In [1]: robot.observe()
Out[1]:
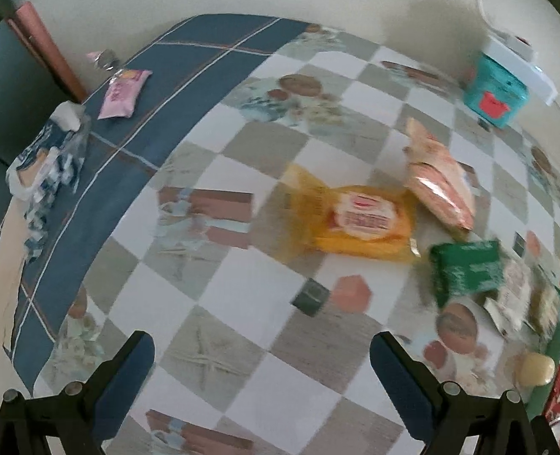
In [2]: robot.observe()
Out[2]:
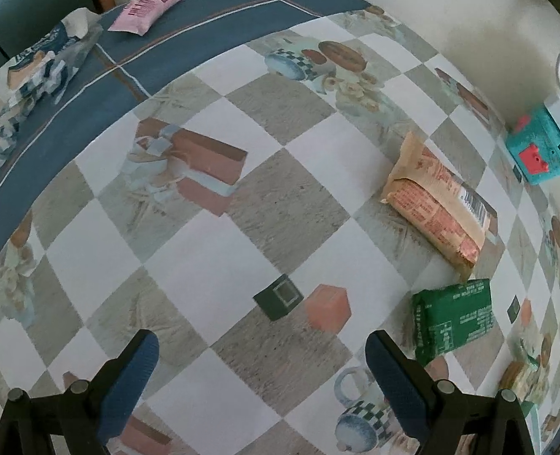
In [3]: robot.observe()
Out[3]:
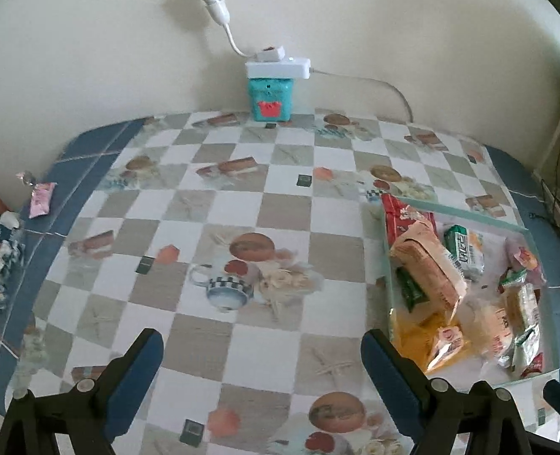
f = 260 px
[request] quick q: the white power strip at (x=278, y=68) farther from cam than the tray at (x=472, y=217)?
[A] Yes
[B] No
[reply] [A] Yes
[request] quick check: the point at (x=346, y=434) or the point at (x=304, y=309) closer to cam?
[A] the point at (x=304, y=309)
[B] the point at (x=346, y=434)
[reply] [B] the point at (x=346, y=434)
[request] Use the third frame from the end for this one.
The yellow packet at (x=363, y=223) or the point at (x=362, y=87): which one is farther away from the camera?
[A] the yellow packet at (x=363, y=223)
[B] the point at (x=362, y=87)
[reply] [B] the point at (x=362, y=87)
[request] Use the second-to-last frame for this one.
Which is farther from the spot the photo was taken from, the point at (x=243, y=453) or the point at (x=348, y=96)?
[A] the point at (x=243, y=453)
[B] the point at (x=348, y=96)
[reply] [B] the point at (x=348, y=96)
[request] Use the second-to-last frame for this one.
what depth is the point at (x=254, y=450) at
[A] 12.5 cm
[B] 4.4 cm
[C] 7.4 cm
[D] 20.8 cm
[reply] [A] 12.5 cm
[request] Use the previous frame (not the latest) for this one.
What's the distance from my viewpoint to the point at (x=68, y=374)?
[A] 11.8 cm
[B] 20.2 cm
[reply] [A] 11.8 cm
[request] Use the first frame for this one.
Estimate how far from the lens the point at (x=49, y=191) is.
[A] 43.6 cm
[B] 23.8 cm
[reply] [B] 23.8 cm
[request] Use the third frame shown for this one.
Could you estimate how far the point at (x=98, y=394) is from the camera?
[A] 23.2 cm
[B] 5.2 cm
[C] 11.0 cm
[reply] [B] 5.2 cm
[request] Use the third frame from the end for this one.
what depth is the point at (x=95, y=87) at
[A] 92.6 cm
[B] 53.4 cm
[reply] [A] 92.6 cm
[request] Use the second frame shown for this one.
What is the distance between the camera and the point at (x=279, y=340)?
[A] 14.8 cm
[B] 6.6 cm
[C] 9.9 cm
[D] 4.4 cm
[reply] [A] 14.8 cm
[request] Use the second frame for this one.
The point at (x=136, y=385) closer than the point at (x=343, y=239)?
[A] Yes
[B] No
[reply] [A] Yes
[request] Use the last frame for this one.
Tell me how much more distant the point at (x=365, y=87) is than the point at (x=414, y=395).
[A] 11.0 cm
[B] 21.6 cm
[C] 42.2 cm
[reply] [C] 42.2 cm
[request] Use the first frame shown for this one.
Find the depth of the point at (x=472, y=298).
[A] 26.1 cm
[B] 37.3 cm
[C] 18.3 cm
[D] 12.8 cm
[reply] [C] 18.3 cm
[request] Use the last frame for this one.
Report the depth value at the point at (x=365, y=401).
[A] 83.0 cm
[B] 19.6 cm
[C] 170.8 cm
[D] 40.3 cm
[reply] [B] 19.6 cm
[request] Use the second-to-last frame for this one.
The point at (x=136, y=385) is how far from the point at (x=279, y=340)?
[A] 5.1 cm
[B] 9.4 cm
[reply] [B] 9.4 cm
